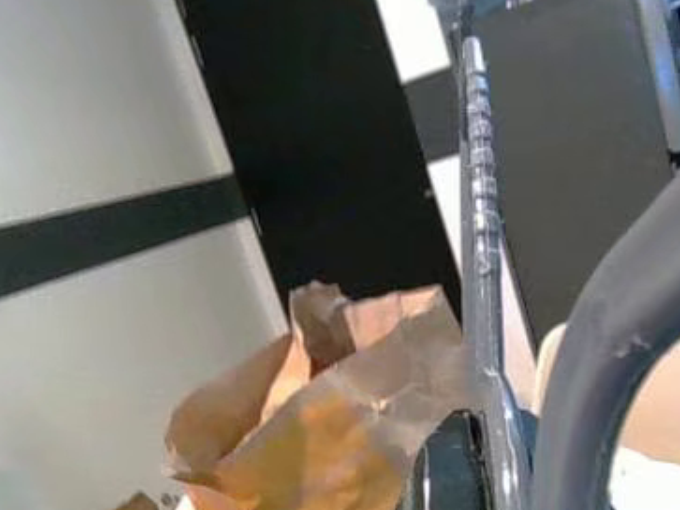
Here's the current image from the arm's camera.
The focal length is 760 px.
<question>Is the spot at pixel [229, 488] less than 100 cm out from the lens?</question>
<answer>yes</answer>
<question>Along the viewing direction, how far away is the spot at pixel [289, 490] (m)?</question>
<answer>0.419 m</answer>
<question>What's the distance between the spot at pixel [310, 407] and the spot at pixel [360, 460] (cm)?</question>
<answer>4.3 cm</answer>
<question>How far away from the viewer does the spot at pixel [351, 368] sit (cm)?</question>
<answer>46.4 cm</answer>
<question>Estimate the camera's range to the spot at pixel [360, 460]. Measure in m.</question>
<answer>0.437 m</answer>
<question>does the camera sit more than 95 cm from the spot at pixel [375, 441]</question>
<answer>no</answer>
